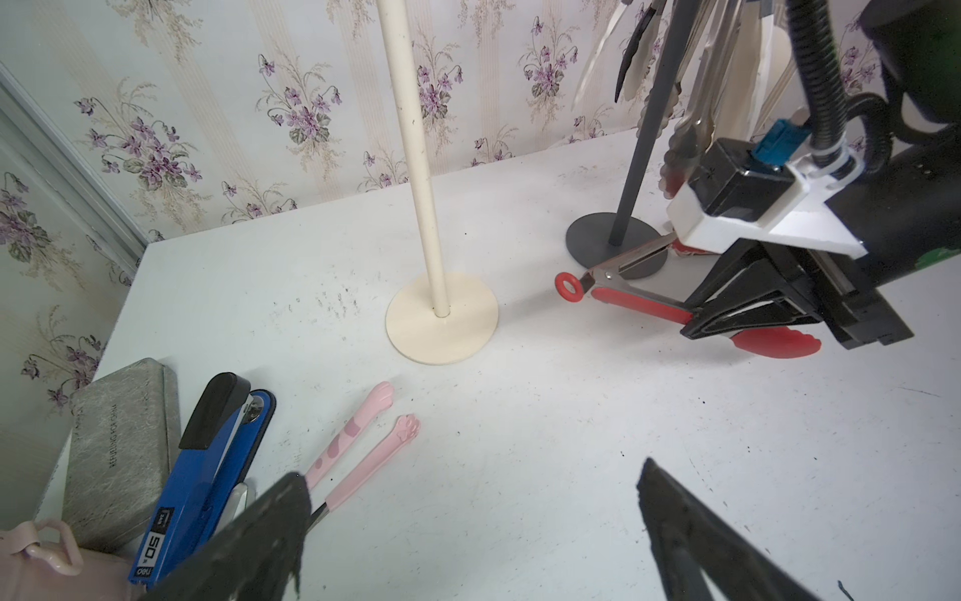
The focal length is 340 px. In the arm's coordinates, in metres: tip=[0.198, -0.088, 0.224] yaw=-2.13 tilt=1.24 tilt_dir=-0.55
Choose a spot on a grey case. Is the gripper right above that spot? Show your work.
Grey case: pixel (119, 447)
Going straight down, the gripper lands at: (489, 584)
Offset right in the image ≈ -0.320 m
Offset up in the image ≈ 0.087 m
Image right, in the arm's axes = (cos(yaw), sin(yaw)) = (cos(-2.13), sin(-2.13)) = (-0.531, -0.848)
Image up, in the arm's axes = (-sin(yaw), cos(yaw)) = (0.848, -0.531)
Move = offset right * image right + offset up * image up = -0.320 * (-0.531, -0.848) + 0.087 * (0.848, -0.531) = (0.244, 0.225) m
New position = tip + move = (0.198, -0.088) + (0.244, 0.225) = (0.442, 0.137) m
Length of the move = sqrt(0.244^2 + 0.225^2) = 0.332 m
Lined up (within 0.02 m)? 0.332 >= 0.02, so no
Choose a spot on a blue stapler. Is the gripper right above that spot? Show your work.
Blue stapler: pixel (208, 469)
Going straight down, the gripper lands at: (489, 584)
Offset right in the image ≈ -0.229 m
Offset up in the image ≈ 0.069 m
Image right, in the arm's axes = (cos(yaw), sin(yaw)) = (cos(-2.13), sin(-2.13)) = (-0.531, -0.848)
Image up, in the arm's axes = (-sin(yaw), cos(yaw)) = (0.848, -0.531)
Move = offset right * image right + offset up * image up = -0.229 * (-0.531, -0.848) + 0.069 * (0.848, -0.531) = (0.180, 0.158) m
New position = tip + move = (0.198, -0.088) + (0.180, 0.158) = (0.378, 0.070) m
Length of the move = sqrt(0.180^2 + 0.158^2) = 0.240 m
Lined up (within 0.02 m)? 0.240 >= 0.02, so no
